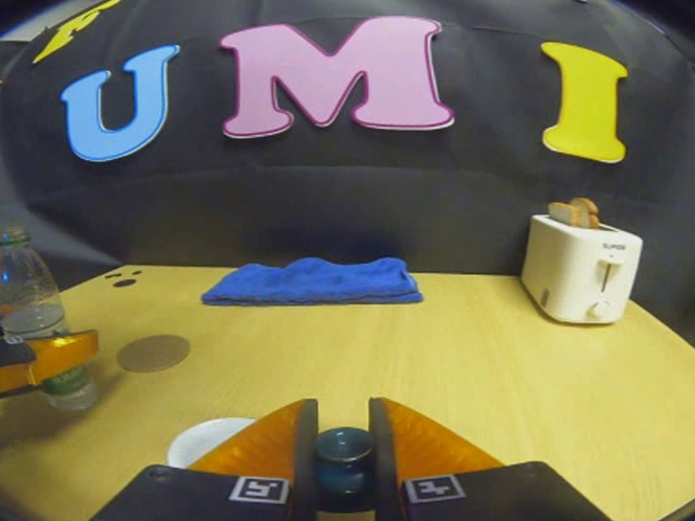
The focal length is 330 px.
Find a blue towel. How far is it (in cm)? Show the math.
Position in the image: (318, 281)
Endpoints: (220, 282), (412, 279)
Size in pixels = sqrt((412 - 220)**2 + (282 - 279)**2) = 192 px
Physical size ~ 35.3 cm
Depth = focal length * physical size / size in pixels = 330 * 35.3 / 192 = 60.7 cm
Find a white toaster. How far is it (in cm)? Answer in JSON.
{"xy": [578, 273], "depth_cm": 36.9}
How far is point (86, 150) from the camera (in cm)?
56.1
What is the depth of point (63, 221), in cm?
68.9
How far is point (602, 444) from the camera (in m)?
0.194
